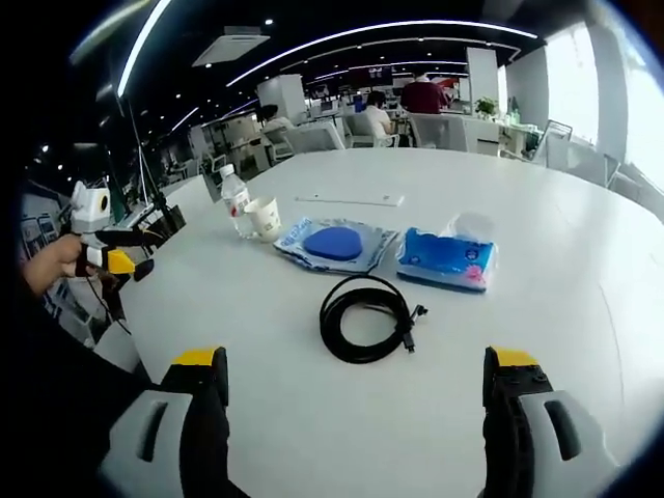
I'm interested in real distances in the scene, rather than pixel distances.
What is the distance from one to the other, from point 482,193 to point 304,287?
1.694ft

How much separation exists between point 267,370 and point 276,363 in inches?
0.64

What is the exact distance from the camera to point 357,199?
0.556 m

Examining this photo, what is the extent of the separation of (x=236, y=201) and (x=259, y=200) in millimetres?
57

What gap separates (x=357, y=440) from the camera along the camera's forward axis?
161 mm

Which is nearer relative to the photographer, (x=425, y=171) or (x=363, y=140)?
(x=425, y=171)

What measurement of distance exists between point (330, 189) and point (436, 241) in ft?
1.389

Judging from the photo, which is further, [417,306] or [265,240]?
[265,240]

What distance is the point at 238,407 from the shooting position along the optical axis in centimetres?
19.3

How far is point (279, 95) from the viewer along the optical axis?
3.593m

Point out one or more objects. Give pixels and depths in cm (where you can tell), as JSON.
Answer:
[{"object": "cable", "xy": [365, 316]}, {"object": "pouch", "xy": [334, 244], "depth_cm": 39.6}, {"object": "thin white strip", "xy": [351, 201], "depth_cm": 55.3}, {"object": "table", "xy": [581, 311]}]

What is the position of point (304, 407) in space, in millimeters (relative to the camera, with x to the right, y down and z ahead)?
(-49, 172, 196)

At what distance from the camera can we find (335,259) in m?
0.376

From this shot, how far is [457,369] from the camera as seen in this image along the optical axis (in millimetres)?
202

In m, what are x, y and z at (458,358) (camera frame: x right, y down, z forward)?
(0.128, 0.124, 0.213)

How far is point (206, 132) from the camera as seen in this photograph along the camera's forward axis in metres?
3.768

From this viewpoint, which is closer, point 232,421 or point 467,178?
point 232,421

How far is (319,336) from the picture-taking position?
10.55 inches
